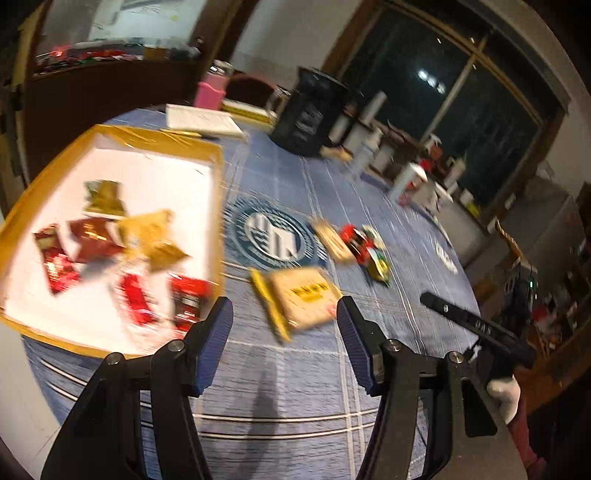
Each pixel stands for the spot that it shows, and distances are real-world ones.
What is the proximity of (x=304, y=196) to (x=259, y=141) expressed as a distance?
0.23 m

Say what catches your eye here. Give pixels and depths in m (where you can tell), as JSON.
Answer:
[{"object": "tabletop", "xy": [296, 369], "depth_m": 0.187}, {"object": "white floor", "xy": [178, 203], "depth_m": 0.263}, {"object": "yellow label band", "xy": [307, 295]}]

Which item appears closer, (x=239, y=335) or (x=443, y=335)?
(x=239, y=335)

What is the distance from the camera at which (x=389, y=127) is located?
1.39 meters

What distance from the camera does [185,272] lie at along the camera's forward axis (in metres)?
0.20

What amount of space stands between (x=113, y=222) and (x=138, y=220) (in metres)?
0.03

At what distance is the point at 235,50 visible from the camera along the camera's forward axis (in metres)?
1.30

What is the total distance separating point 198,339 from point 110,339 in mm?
112

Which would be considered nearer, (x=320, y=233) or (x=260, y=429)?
(x=260, y=429)

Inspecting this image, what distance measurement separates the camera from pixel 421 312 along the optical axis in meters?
0.34

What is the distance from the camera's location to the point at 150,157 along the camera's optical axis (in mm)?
299

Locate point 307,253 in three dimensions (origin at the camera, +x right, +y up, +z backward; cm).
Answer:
(3.2, -1.5, -31.1)

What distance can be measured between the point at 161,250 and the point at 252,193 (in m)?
0.21

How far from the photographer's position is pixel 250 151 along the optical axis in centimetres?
47.1

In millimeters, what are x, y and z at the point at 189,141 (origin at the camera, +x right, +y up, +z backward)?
(-151, 158, -313)

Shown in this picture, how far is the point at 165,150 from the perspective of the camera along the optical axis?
0.31 metres

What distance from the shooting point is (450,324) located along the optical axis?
359 mm

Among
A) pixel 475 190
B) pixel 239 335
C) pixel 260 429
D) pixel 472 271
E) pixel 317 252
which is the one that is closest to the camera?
pixel 260 429
